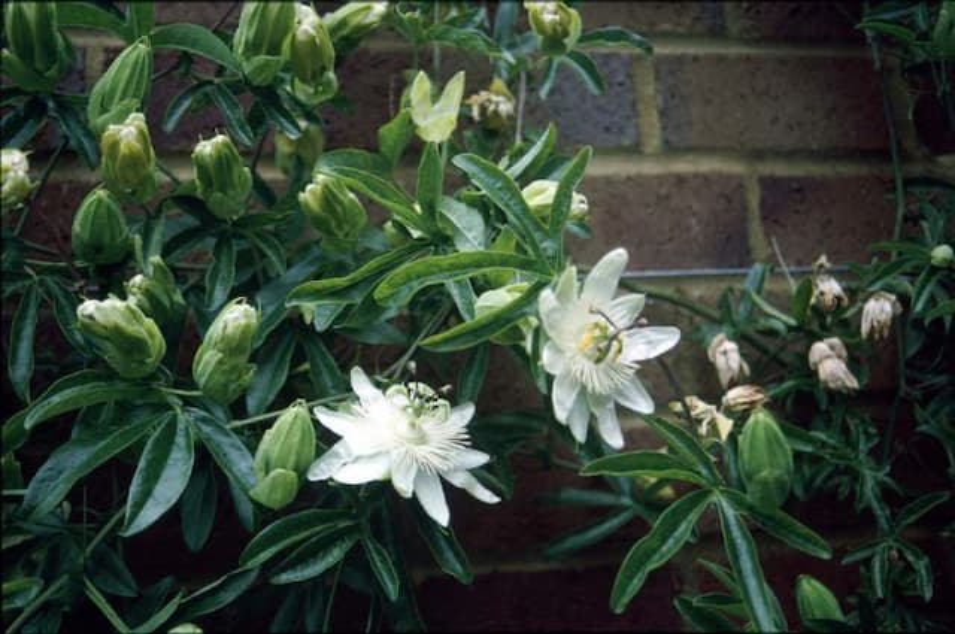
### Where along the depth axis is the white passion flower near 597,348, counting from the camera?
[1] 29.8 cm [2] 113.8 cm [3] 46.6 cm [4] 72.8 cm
[4] 72.8 cm

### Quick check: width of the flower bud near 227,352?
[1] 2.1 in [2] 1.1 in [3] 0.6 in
[2] 1.1 in

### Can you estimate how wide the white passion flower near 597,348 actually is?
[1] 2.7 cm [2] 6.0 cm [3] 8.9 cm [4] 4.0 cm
[3] 8.9 cm

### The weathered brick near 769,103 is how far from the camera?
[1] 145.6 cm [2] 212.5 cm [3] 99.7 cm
[3] 99.7 cm

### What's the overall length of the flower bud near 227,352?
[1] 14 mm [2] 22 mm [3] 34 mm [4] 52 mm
[4] 52 mm

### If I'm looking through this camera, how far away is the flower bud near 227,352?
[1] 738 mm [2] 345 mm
[1] 738 mm

